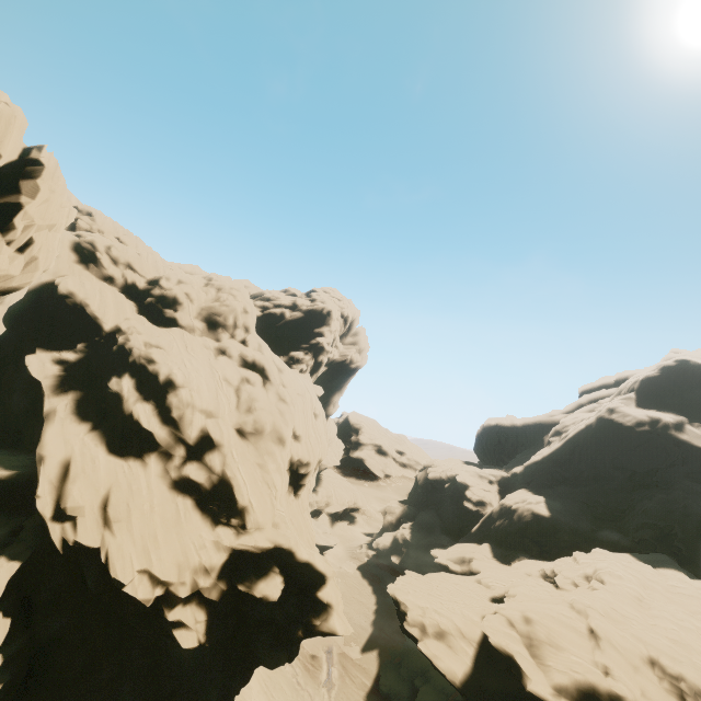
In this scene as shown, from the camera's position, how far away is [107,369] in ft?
98.5

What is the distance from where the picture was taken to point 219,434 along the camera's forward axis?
28.4 m

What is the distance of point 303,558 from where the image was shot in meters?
24.2

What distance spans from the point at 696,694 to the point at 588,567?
1268 cm

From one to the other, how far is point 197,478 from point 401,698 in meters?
36.4

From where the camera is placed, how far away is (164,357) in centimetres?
3080

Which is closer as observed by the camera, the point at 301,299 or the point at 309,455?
the point at 309,455

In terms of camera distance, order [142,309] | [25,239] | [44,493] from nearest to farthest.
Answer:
[25,239], [44,493], [142,309]

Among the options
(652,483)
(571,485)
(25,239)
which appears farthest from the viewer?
(571,485)

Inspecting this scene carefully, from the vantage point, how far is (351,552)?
215 ft

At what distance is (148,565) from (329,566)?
11.0m

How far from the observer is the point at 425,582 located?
121ft

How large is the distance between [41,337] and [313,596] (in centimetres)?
3057

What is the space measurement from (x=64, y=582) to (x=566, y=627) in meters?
34.6

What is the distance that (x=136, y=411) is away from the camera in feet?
87.2

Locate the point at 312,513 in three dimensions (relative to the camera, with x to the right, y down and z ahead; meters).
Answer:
(-7.98, 34.37, 74.06)

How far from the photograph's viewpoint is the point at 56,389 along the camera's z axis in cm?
2714

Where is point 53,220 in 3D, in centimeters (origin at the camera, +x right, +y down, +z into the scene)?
(-1637, -715, 1930)

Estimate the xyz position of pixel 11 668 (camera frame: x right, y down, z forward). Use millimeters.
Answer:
(-16155, 15163, 16703)

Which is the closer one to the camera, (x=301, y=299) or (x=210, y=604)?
(x=210, y=604)

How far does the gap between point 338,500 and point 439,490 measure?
875 inches

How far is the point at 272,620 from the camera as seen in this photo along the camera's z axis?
883 inches

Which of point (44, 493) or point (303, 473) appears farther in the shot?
point (303, 473)
